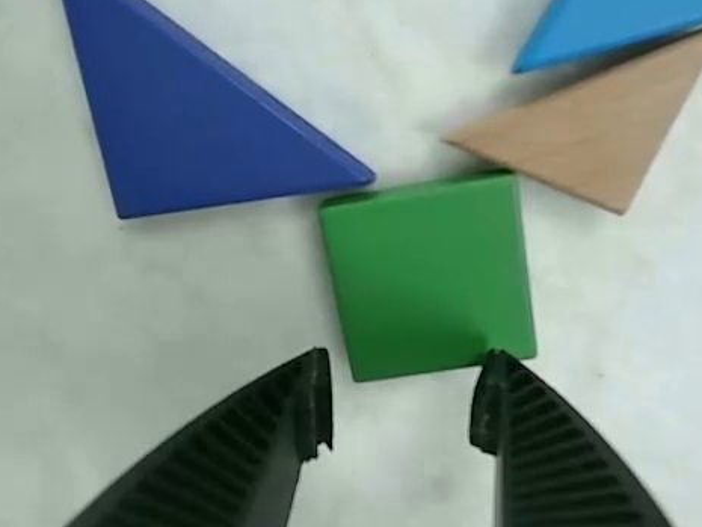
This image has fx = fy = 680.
**If someone said the dark blue triangle near column 178, row 103 is to the right of the plain wooden triangle near column 601, row 118 in this photo, would they be wrong?
A: no B: yes**
B

**For someone standing opposite the camera and facing it, is the dark blue triangle near column 178, row 103 to their right or left of the green square?
A: left B: right**
B

**To tow the plain wooden triangle near column 601, row 118 farther from the green square, which way should the robot drag it, right or left?
A: left B: right**
B

